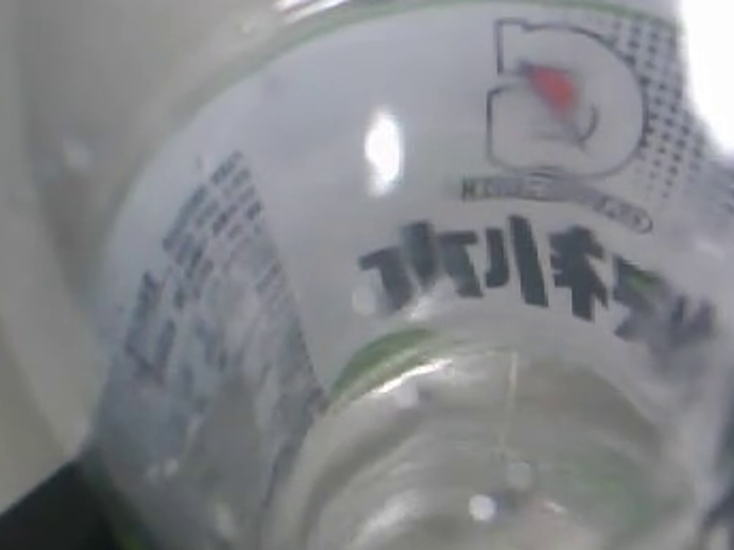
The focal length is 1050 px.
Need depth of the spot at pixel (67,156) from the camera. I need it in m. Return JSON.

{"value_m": 0.253}

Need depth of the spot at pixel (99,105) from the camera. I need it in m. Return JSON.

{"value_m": 0.260}

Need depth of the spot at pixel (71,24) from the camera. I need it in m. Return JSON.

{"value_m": 0.270}

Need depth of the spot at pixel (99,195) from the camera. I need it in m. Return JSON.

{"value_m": 0.249}

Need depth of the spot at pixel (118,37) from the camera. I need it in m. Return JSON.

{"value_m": 0.270}

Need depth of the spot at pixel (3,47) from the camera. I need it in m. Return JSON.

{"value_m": 0.267}

